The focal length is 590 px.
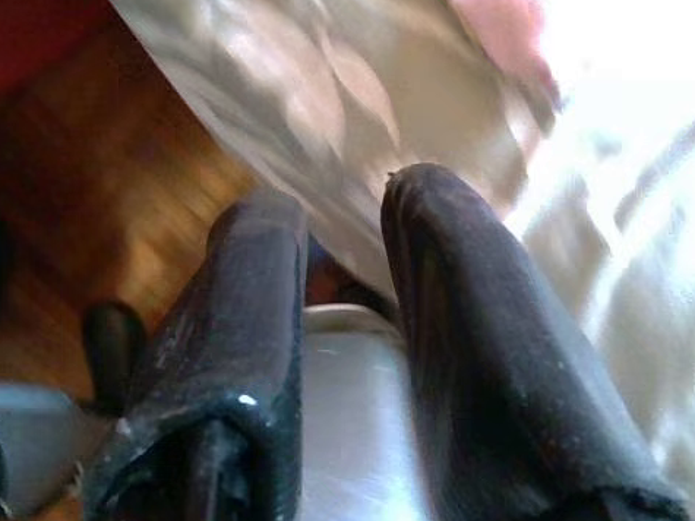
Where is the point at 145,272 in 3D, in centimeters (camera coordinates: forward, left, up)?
(70.1, 24.7, -1.6)

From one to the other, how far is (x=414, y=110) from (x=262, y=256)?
21.1 cm

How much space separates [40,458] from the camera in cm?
41.2

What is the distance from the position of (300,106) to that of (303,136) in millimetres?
16

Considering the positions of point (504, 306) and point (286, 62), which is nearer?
point (504, 306)

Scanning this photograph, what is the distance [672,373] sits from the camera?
0.917 ft

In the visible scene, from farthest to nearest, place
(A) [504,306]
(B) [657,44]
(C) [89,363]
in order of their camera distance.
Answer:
(C) [89,363] > (B) [657,44] > (A) [504,306]

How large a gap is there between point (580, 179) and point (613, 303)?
0.063 metres

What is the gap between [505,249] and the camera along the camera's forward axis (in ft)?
0.231

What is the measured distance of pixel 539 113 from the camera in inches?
9.93

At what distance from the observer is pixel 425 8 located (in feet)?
0.800

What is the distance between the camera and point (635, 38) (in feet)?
0.802

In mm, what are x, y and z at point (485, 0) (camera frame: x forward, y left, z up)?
(237, -55, 104)

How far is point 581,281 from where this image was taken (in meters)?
0.276

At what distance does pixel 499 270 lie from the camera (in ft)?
0.220

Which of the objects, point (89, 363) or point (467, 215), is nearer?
point (467, 215)

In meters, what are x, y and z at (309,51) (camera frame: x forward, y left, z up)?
(0.273, 0.018, 0.096)

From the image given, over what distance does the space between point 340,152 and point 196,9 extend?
3.82 inches

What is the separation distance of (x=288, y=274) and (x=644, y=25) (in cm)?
23.8

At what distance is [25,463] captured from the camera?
396 mm

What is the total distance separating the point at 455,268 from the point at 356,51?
216 mm

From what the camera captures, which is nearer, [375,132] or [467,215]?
[467,215]

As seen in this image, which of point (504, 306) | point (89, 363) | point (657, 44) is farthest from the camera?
point (89, 363)
